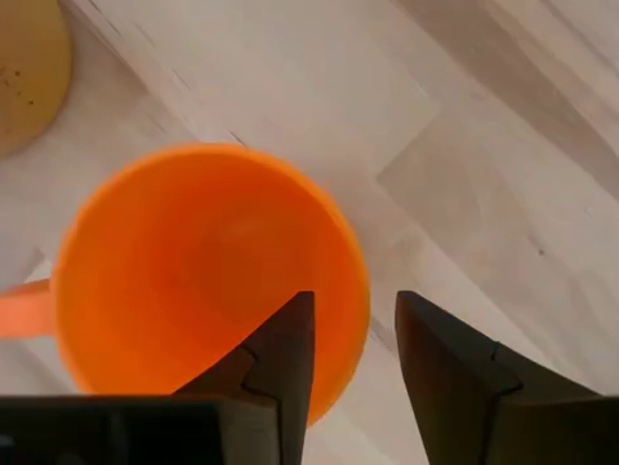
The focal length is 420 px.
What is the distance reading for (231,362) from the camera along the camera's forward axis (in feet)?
0.224

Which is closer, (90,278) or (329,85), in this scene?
(90,278)

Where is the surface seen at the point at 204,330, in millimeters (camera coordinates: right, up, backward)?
(-43, -40, -174)

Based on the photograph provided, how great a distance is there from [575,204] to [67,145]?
0.247 m

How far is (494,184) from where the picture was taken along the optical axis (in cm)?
20.1

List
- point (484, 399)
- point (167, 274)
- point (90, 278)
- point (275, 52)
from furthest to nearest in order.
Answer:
point (275, 52), point (167, 274), point (90, 278), point (484, 399)

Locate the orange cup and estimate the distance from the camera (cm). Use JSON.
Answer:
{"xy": [197, 270], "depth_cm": 18.4}

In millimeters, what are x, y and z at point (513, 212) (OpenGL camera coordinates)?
(100, 10, -202)

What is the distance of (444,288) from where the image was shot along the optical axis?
20.4 centimetres

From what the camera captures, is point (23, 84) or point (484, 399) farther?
point (23, 84)

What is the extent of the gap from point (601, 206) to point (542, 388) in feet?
0.601

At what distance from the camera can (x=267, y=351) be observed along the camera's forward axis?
0.072 m

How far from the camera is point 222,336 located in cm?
18.0

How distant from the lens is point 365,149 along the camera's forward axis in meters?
0.200

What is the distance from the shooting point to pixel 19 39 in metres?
0.158

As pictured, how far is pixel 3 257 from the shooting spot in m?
0.204

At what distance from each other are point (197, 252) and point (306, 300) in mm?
96

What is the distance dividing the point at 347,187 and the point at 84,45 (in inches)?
5.50
